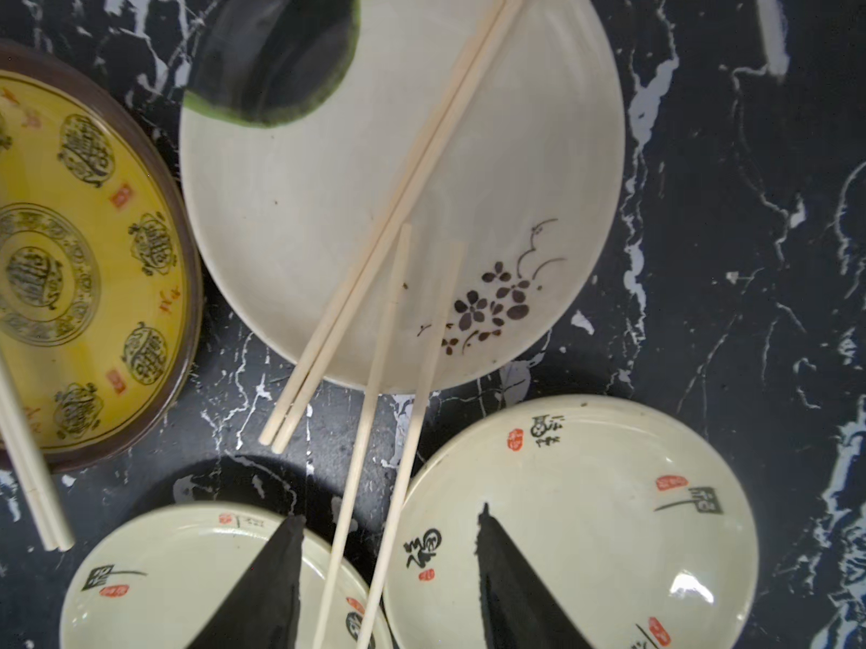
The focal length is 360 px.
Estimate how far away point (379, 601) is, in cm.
15.7
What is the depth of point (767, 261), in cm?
14.6
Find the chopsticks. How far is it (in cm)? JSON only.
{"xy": [391, 225], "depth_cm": 14.1}
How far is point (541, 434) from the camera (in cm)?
15.3
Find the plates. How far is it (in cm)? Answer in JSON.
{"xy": [589, 534], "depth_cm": 16.3}
